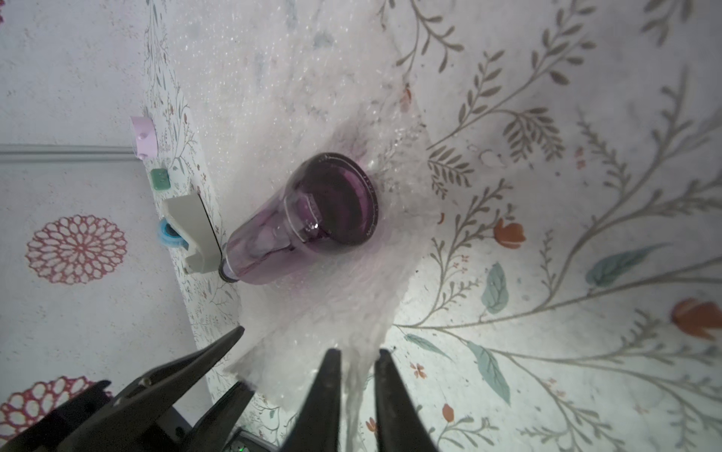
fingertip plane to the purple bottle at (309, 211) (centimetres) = 5.4
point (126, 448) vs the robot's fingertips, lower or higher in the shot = lower
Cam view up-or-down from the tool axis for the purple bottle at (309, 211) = up
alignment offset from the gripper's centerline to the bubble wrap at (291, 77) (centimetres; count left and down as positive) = [5.3, -9.3]
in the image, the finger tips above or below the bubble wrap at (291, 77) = below
